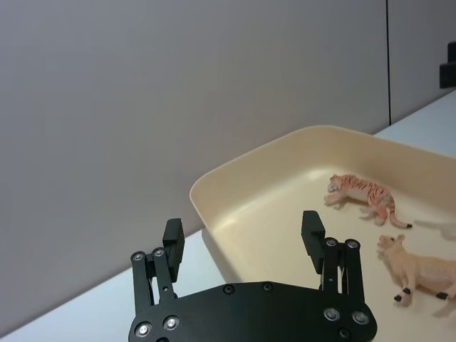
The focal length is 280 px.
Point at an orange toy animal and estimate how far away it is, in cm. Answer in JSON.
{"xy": [347, 185], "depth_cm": 37.1}
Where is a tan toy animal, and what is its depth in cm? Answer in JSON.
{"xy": [414, 270], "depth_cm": 26.0}
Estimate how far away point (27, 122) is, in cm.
29.0
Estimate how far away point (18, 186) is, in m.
0.302
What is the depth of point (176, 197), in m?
0.396
